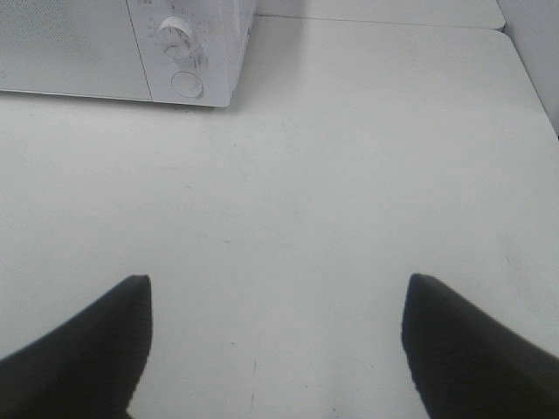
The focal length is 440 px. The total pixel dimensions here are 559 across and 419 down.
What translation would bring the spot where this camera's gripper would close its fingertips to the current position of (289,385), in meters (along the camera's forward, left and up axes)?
(0.220, -0.008, -0.118)

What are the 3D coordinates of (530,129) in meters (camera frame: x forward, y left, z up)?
(0.539, -0.307, 0.078)

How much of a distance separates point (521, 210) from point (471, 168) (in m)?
0.069

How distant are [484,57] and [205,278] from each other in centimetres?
51.4

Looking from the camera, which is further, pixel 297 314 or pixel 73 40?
pixel 73 40

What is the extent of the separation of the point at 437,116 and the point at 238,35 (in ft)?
0.871

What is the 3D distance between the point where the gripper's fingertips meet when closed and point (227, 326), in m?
0.265

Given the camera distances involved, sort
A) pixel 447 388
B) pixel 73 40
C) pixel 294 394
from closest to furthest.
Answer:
pixel 447 388 → pixel 294 394 → pixel 73 40

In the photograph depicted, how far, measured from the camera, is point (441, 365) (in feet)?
0.325

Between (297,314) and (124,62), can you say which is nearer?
(297,314)

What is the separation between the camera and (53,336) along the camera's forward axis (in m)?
0.083

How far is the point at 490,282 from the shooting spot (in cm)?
40.1

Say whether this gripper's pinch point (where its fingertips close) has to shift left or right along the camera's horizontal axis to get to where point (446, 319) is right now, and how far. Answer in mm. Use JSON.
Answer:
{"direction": "right", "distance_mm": 36}

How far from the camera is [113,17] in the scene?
444 mm

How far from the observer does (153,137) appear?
1.672ft

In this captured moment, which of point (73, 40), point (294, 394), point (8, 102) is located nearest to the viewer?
point (294, 394)

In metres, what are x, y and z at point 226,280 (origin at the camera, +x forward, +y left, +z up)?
(0.395, 0.048, -0.079)

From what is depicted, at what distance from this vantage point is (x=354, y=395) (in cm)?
33.6

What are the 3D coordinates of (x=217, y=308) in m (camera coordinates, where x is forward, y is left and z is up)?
(0.378, 0.054, -0.100)

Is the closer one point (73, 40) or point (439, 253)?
point (439, 253)

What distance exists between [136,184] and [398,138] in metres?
0.304

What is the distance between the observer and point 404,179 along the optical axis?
0.479 meters

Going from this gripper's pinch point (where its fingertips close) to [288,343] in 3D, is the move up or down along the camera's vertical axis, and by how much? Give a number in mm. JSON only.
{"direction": "down", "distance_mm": 93}

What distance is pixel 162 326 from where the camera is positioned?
0.367 meters

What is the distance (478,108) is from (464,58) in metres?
0.110

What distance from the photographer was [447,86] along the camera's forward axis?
1.929ft

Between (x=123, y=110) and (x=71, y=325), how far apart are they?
49.3cm
